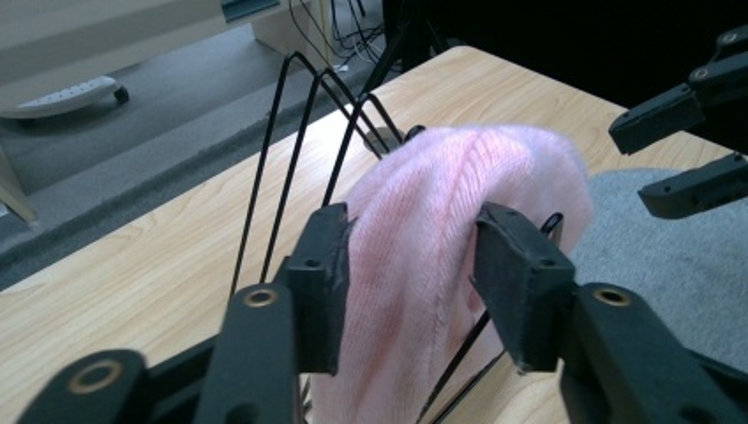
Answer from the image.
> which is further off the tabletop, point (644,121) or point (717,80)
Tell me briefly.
It's point (717,80).
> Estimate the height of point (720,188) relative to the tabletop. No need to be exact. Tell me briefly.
Its height is 6 inches.
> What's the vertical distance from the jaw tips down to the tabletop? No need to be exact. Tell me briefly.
I'd estimate 7 inches.
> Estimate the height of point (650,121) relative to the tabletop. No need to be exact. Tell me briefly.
Its height is 6 inches.
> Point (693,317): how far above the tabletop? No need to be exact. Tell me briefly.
Its height is 0 inches.
